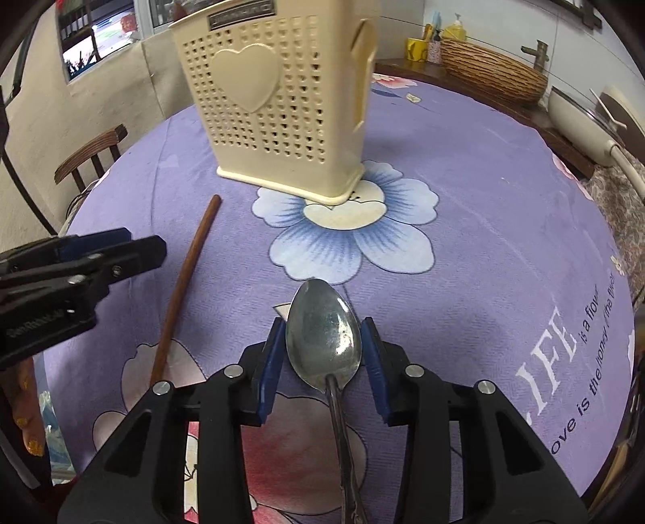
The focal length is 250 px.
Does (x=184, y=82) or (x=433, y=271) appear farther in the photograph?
(x=184, y=82)

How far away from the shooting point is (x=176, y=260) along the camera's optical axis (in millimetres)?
157

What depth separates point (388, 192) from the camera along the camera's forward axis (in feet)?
0.620

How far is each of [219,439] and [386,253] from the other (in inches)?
5.37

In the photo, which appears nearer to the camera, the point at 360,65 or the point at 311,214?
the point at 360,65

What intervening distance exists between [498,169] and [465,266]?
0.528 ft

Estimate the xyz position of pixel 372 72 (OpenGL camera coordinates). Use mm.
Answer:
(35, 131, -134)

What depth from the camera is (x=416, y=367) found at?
0.252 ft

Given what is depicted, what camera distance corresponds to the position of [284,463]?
87mm

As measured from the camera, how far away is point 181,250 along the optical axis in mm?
162

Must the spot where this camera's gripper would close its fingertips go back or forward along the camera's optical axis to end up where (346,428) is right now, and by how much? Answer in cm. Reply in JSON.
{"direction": "back", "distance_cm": 3.5}

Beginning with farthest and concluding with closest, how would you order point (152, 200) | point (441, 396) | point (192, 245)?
1. point (152, 200)
2. point (192, 245)
3. point (441, 396)

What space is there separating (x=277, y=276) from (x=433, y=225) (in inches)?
4.53

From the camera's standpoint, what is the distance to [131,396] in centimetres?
10.0

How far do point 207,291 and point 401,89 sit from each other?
0.470 m

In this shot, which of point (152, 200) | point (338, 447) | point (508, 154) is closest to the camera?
point (338, 447)

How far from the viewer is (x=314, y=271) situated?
0.490 feet

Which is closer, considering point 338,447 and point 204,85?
point 338,447

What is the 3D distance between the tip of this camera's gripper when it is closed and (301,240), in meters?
0.062

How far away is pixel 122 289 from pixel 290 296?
0.134 m

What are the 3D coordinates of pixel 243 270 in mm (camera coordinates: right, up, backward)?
(-50, -6, -152)

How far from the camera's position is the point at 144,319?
130 mm

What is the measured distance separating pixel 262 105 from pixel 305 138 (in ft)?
0.121

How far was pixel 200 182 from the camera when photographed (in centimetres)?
20.9

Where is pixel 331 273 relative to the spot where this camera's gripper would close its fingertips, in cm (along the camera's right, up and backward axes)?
(0.4, 2.9, -1.9)

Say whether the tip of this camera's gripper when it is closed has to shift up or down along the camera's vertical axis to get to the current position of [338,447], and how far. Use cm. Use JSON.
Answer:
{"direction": "down", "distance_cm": 4.8}

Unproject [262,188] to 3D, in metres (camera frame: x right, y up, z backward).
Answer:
(-0.050, 0.060, -0.198)
